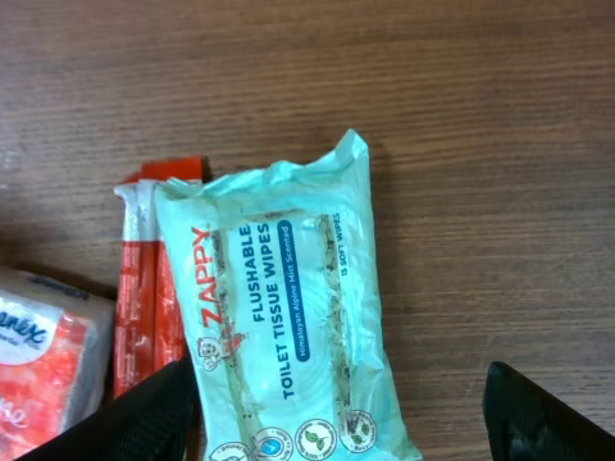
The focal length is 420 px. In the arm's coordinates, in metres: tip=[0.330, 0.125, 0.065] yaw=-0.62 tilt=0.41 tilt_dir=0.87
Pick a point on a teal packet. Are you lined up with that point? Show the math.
Teal packet: pixel (267, 229)
Spot straight below the gripper: (333, 327)
Gap right in the picture ≈ -0.022 m
Gap up in the picture ≈ 0.033 m
Picture right, in the arm's axes = (cos(yaw), sin(yaw)) = (cos(-0.62), sin(-0.62)) = (0.814, -0.581)
Picture up, in the arm's axes = (-sin(yaw), cos(yaw)) = (0.581, 0.814)
Move = gap right × picture right + gap up × picture up = -0.022 × (0.814, -0.581) + 0.033 × (0.581, 0.814) = (0.001, 0.040) m
Target = tip + move = (0.330, 0.125) + (0.001, 0.040) = (0.331, 0.165) m
Distance to move = √(0.001² + 0.040²) = 0.040 m
Lined up (within 0.02 m)? 0.040 ≥ 0.02, so no
